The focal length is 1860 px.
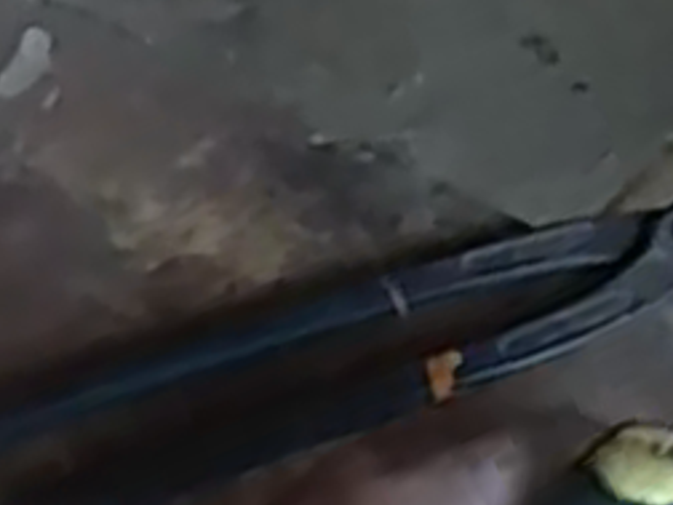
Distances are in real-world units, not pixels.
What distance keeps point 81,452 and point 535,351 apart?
0.117 metres

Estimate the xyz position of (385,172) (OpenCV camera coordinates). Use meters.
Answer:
(0.013, -0.022, 0.506)

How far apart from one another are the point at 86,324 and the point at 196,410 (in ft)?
0.129

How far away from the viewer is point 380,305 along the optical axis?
0.477 meters

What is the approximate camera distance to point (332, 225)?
499 mm

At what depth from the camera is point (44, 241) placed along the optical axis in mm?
501

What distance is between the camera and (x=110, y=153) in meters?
0.518

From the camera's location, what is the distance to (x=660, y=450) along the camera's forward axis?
352 mm

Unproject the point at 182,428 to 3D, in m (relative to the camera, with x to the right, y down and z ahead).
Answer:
(-0.039, 0.044, 0.467)

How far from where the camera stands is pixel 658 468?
0.346 m

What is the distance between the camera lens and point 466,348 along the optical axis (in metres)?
0.467

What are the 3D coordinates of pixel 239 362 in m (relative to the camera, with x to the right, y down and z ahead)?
(-0.025, 0.028, 0.470)

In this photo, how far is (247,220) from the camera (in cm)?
50.0

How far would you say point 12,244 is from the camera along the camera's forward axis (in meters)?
0.501

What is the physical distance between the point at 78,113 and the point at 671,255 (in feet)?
0.560
